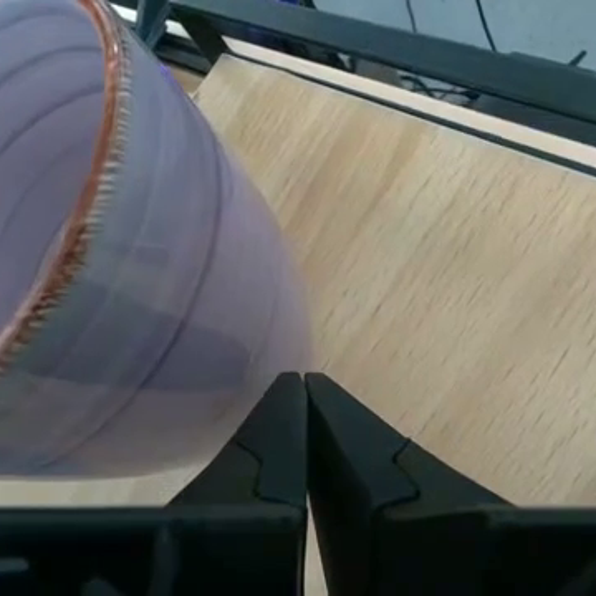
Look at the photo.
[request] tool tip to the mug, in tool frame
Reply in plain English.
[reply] In the end effector's own frame, reaching the mug takes a move of 4.1 cm left, 2.8 cm up and 2.8 cm back.
